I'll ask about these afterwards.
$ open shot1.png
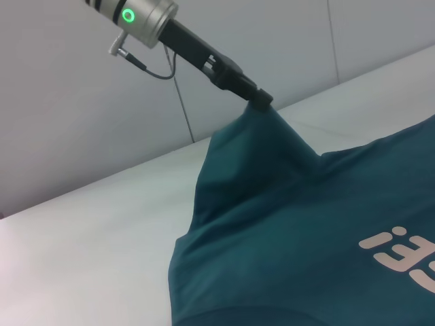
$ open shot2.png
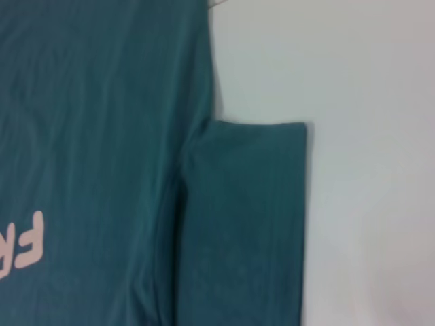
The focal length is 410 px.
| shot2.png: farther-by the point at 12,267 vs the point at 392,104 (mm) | 107 |
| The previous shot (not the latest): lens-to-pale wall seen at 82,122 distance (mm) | 797 |
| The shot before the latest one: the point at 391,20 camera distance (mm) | 1006 |
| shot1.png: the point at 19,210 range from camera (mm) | 797 |
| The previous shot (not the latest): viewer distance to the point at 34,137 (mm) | 770 |
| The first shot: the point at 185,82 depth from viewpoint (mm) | 858 |
